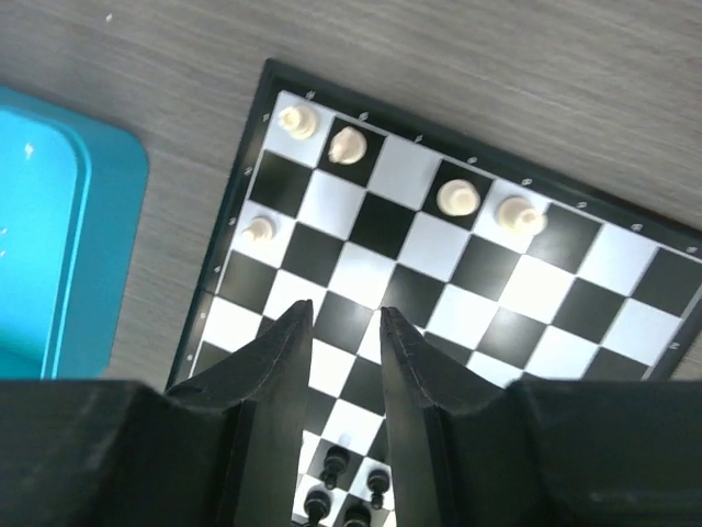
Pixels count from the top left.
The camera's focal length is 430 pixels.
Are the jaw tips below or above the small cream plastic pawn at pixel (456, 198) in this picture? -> below
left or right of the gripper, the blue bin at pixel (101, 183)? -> left
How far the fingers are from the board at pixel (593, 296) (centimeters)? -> 16.4
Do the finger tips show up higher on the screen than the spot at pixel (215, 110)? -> no
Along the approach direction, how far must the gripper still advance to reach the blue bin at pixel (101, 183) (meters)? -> 0.099
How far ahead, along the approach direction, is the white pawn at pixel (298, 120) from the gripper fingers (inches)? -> 5.0
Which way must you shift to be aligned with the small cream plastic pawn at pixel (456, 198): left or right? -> right
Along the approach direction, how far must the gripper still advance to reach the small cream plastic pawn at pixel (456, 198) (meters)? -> 0.089
